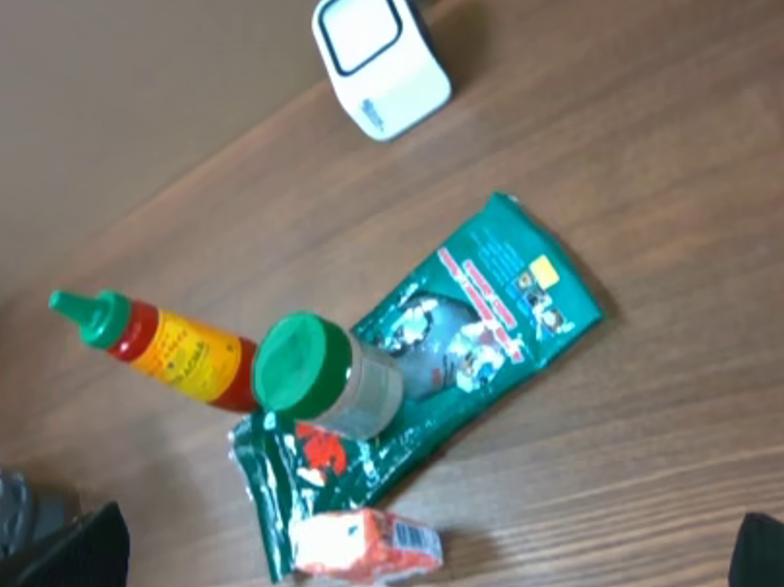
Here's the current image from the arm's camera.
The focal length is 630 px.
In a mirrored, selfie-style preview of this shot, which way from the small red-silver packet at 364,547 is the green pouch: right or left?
left
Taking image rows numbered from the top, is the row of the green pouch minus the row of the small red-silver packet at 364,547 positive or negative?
negative
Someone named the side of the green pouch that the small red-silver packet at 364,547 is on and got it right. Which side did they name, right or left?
left
